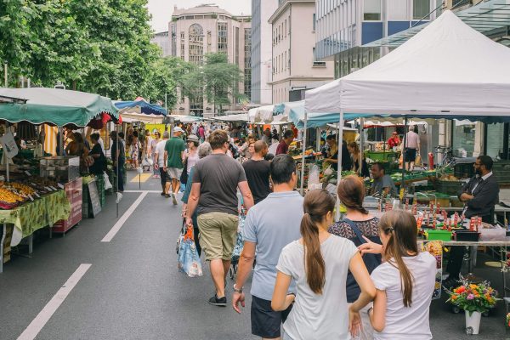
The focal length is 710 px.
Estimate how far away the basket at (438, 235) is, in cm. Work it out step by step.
Endpoints: (424, 234), (451, 235)
Real span ~ 30.8 cm
Span in pixels = sqrt((451 - 424)**2 + (235 - 234)**2) = 27 px
Depth = focal length * real span / span in pixels = 710 * 30.8 / 27 = 809.9 cm
